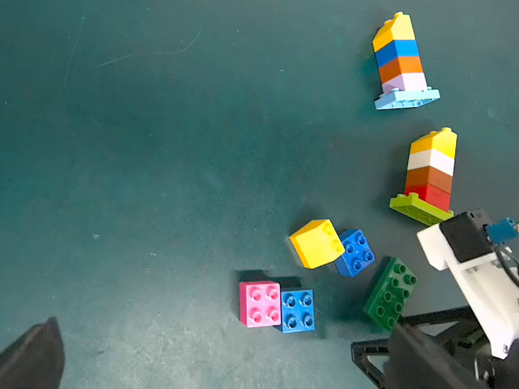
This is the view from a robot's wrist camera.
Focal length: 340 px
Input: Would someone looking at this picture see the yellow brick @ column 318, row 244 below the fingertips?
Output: No.
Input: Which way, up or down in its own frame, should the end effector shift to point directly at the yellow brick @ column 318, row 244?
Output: It's down in the gripper's frame.
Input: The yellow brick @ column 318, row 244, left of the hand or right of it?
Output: For the yellow brick @ column 318, row 244, it's right.
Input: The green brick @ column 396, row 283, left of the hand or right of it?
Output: For the green brick @ column 396, row 283, it's right.
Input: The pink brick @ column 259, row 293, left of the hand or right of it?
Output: For the pink brick @ column 259, row 293, it's right.
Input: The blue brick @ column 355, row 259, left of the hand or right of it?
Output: For the blue brick @ column 355, row 259, it's right.
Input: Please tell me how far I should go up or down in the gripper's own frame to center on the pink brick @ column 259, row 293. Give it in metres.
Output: The gripper's vertical error to the pink brick @ column 259, row 293, expressed in its own frame, is 0.146 m down.
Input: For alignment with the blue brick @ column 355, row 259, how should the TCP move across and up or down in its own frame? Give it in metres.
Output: The sideways and vertical offset from the gripper's axis to the blue brick @ column 355, row 259 is 0.124 m to the right and 0.145 m down.
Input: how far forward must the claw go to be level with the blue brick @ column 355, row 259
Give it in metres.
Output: About 0.189 m along the axis.
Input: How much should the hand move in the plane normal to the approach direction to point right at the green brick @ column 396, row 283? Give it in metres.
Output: You'd move 0.169 m to the right and 0.172 m down.
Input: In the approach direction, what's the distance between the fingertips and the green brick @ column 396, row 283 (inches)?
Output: Looks like 7.4 in.
